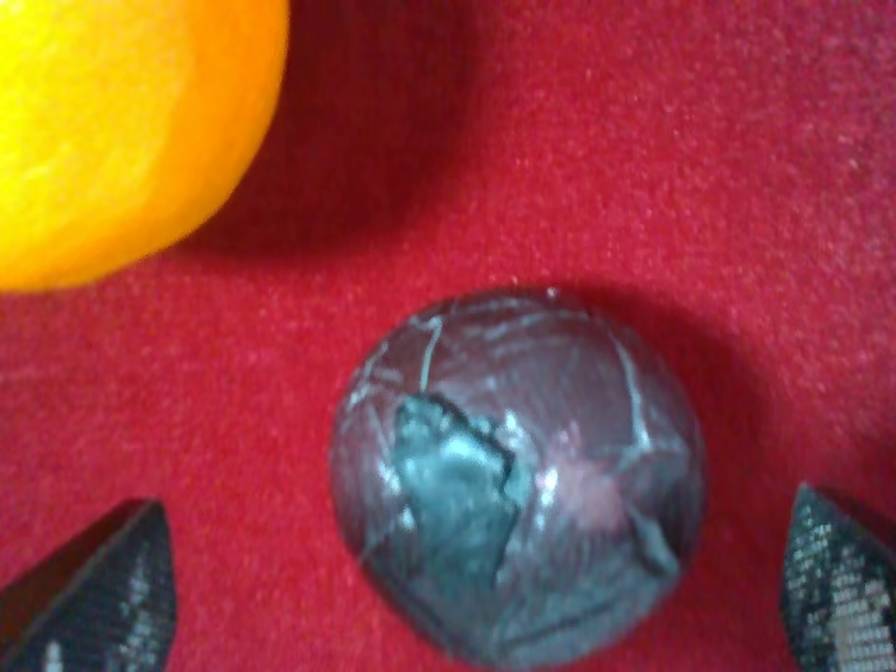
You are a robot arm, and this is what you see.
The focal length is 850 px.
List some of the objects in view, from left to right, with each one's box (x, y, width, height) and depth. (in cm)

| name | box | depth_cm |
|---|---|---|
| orange fruit | [0, 0, 288, 291] | 9.3 |
| dark purple ball | [330, 288, 376, 381] | 11.5 |

